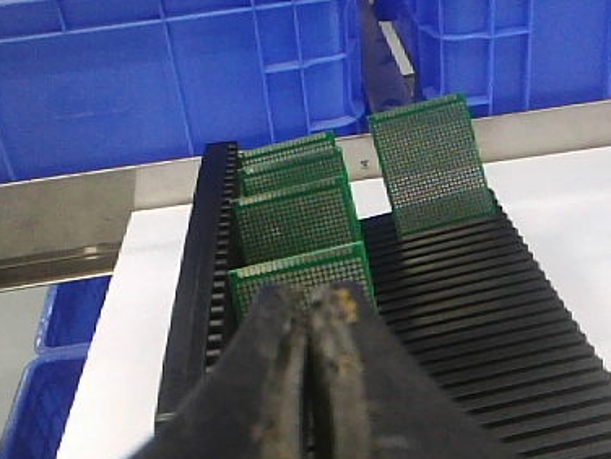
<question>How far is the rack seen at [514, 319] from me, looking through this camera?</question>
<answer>I'd say 38.6 cm.</answer>
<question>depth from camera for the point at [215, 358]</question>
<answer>I'd say 29.7 cm.</answer>
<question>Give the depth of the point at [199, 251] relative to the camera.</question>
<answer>That's 36.5 cm.</answer>
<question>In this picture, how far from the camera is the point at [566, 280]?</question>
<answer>46.7 cm or so.</answer>
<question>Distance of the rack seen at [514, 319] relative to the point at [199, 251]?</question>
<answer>Estimated: 15.3 cm.</answer>
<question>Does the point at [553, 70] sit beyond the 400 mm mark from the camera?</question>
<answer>Yes.</answer>
